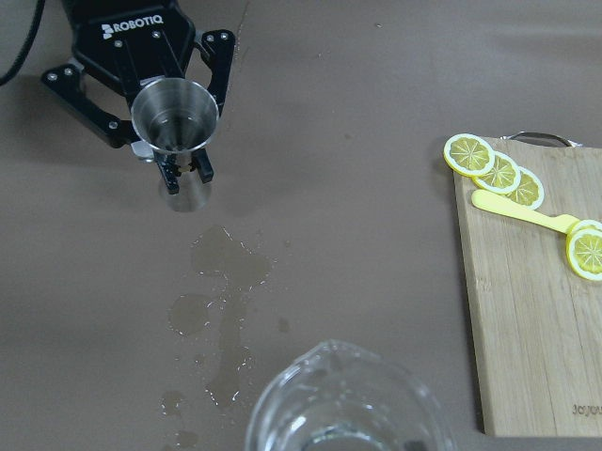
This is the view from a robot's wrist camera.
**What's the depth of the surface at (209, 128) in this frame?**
25.8 centimeters

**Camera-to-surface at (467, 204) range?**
48.5 centimeters

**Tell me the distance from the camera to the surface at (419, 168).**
51.5 centimeters

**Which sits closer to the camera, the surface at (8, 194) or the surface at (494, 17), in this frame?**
the surface at (8, 194)

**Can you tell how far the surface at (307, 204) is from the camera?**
47.7 centimeters

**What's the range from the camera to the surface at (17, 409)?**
36.6 centimeters

